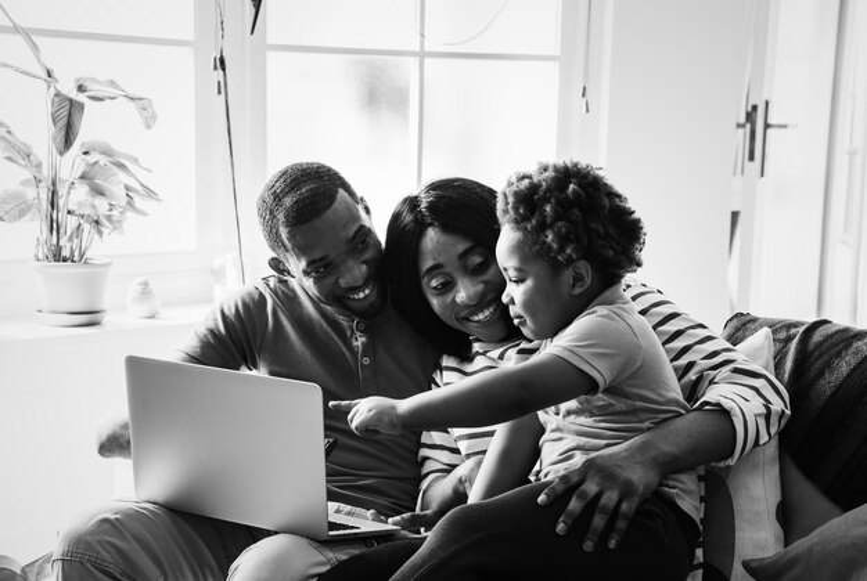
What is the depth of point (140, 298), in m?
2.602
